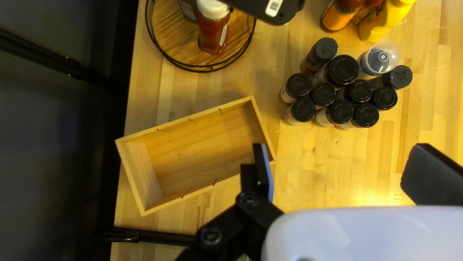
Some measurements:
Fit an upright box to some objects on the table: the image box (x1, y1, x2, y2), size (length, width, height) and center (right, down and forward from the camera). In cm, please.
1. spice jar: [283, 98, 316, 125], [4.3, 4.1, 11.6], [13.2, -3.3, 52.0] cm

